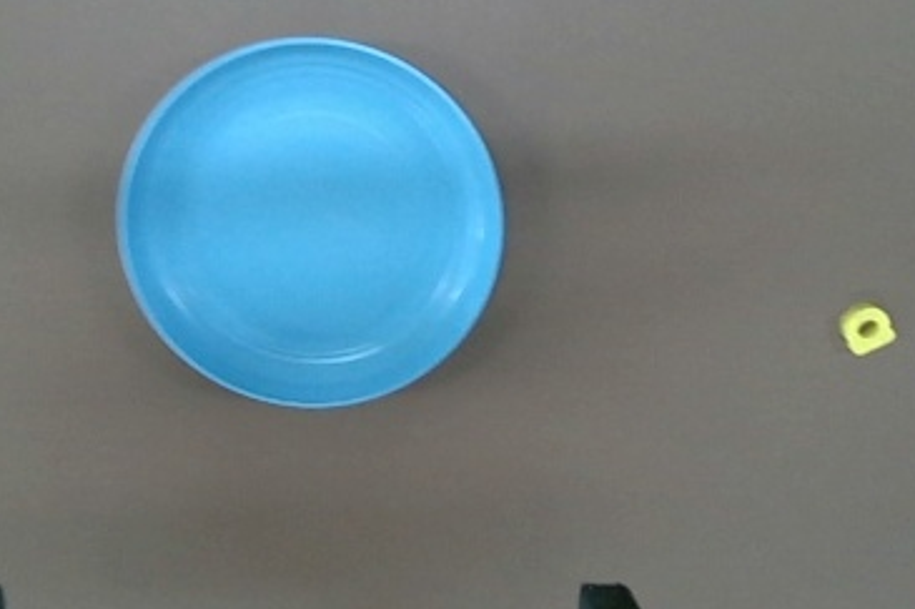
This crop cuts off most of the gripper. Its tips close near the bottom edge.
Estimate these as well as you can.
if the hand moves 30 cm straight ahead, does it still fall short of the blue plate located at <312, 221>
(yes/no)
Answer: yes
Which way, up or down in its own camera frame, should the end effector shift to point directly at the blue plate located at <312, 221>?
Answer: Direction: up.
